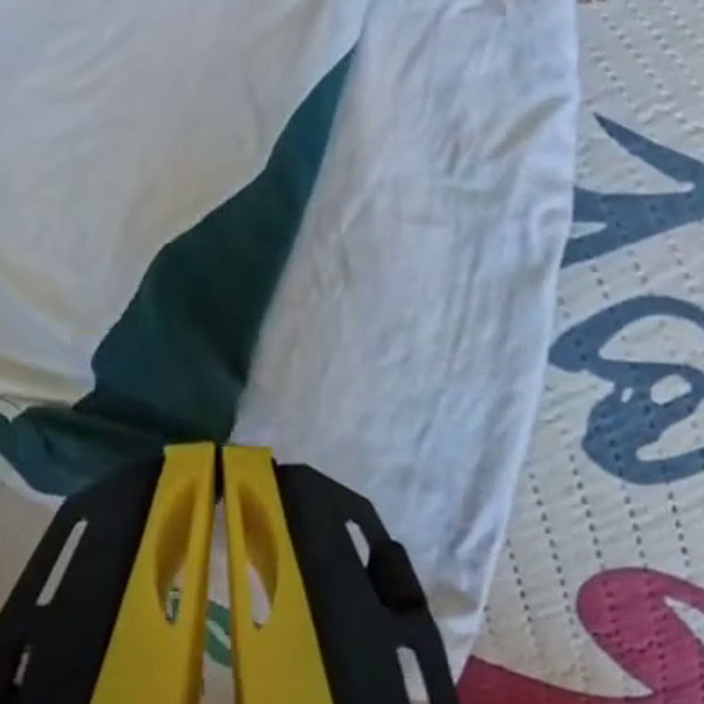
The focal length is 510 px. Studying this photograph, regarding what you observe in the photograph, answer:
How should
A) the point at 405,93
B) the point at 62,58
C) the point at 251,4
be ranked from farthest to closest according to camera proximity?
the point at 62,58 > the point at 251,4 > the point at 405,93

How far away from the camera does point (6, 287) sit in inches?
10.49

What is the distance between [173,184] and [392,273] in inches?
4.63

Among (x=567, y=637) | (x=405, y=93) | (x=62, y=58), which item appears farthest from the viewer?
(x=62, y=58)

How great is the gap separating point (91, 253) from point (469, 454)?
0.21 m

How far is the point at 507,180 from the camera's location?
0.603ft

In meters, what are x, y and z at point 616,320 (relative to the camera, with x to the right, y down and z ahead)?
(0.091, -0.014, 0.169)

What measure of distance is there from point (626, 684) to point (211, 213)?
25.6cm

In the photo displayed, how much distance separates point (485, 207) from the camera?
0.19 metres

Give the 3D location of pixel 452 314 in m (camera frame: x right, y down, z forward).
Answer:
(0.036, -0.014, 0.186)

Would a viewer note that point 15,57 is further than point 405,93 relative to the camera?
Yes

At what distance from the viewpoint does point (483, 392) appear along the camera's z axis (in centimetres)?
18.1

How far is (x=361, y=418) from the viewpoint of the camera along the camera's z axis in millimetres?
194

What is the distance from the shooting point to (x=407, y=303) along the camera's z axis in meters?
0.19

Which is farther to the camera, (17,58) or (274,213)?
(17,58)

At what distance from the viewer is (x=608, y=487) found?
16.5cm

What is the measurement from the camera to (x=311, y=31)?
213 millimetres

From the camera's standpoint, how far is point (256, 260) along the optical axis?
0.21 metres

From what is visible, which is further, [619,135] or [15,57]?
[15,57]

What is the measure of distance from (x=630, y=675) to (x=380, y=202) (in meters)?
0.20

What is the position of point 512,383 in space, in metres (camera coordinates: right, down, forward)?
(0.056, 0.010, 0.178)

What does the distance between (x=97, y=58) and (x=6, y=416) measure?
0.23m

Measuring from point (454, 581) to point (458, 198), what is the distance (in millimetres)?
139
